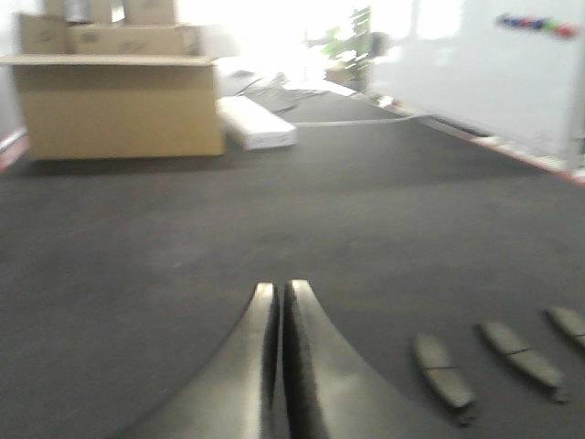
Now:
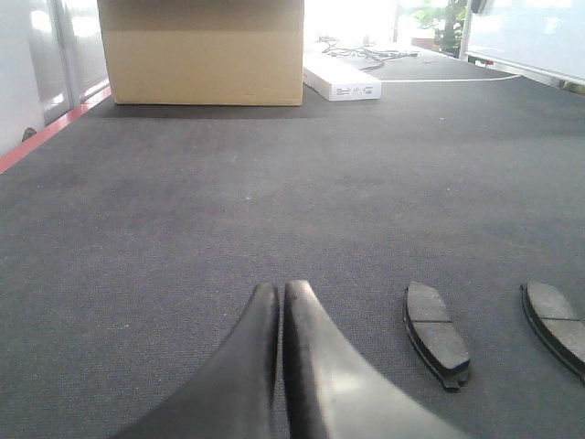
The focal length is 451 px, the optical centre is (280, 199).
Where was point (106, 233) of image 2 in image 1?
[41, 316]
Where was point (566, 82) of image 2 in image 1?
[452, 123]
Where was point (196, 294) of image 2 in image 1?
[135, 373]
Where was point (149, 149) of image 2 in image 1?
[74, 214]
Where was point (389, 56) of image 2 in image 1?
[301, 95]
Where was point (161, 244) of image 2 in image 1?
[97, 323]
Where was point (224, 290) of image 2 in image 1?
[161, 366]
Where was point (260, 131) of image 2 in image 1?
[184, 187]
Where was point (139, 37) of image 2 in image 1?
[57, 97]
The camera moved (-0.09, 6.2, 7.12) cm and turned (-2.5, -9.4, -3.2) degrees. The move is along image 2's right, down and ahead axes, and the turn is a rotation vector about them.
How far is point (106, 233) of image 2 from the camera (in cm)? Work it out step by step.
Match in image 1: (41, 316)
Lens distortion: small
With the camera's turn undone = (41, 316) rotated by (2.5, 9.4, 3.2) degrees = (126, 277)
Disparity in y = 277 - 233 = 44 px
Pixels from centre = 277 - 199 = 78 px
Depth = (focal length * move down - pixels from centre * move ahead) / disparity = (451 * 6.2 - 78 * 7.12) / 44 = (2796.2 - 555.36) / 44 = 2240.84 / 44 = 50.9 cm
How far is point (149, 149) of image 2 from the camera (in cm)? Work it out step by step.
Match in image 1: (74, 214)
Lens distortion: small
With the camera's turn undone = (74, 214) rotated by (2.5, 9.4, 3.2) degrees = (158, 185)
Disparity in y = 185 - 149 = 36 px
Pixels from centre = 185 - 199 = -14 px
Depth = (focal length * move down - pixels from centre * move ahead) / disparity = (451 * 6.2 - (-14) * 7.12) / 36 = (2796.2 - (-99.68)) / 36 = 2895.88 / 36 = 80.4 cm
